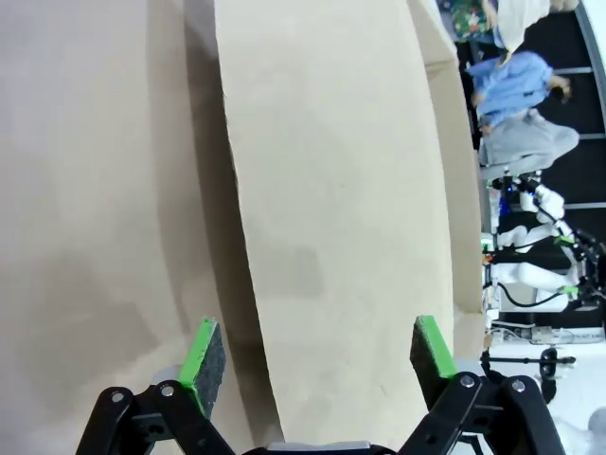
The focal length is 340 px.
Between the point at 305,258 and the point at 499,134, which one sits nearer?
the point at 305,258

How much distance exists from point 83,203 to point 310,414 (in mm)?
159

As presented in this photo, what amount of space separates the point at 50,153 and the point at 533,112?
10.169 ft

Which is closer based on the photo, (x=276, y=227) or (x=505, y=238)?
(x=276, y=227)

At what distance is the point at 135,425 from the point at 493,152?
3.01 meters

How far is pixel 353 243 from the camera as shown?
180 mm

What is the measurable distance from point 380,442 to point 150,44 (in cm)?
27.6

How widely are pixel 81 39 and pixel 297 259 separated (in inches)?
5.88

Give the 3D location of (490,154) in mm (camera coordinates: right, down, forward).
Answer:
(1572, -647, 2520)

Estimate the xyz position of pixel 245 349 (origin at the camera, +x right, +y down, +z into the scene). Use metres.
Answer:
(-0.034, 0.069, 0.192)

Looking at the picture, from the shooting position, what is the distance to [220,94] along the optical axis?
0.18m

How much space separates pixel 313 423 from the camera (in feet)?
0.58

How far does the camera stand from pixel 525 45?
3.15 m

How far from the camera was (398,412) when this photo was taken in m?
0.20

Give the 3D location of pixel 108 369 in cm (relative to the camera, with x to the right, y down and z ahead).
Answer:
(-8.3, 5.8, 12.2)

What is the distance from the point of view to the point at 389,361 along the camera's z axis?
0.636 ft

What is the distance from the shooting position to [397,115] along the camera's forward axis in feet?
0.61

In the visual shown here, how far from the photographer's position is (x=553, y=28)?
9.312 ft

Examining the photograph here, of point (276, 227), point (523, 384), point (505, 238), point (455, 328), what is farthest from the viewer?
point (505, 238)

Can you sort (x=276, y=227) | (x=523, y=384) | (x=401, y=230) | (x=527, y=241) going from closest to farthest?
(x=523, y=384) → (x=276, y=227) → (x=401, y=230) → (x=527, y=241)

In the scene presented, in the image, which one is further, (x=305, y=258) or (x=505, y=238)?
(x=505, y=238)

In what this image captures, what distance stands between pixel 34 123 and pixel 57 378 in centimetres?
10.0

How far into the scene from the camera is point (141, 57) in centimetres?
14.0
